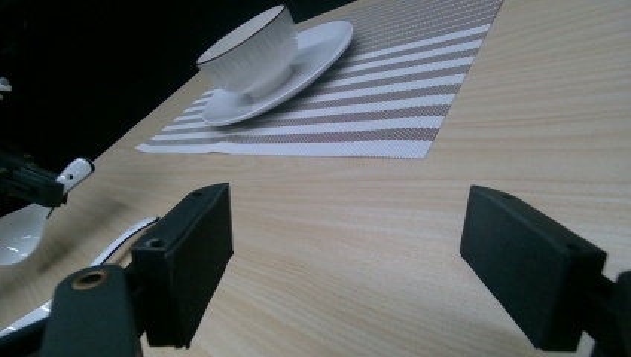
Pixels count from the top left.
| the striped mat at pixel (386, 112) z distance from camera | 23.0 cm. |
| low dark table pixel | Can't see any low dark table. |
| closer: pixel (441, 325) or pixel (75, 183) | Pixel (441, 325). |
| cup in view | Yes. |
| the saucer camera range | 39.1 cm. |
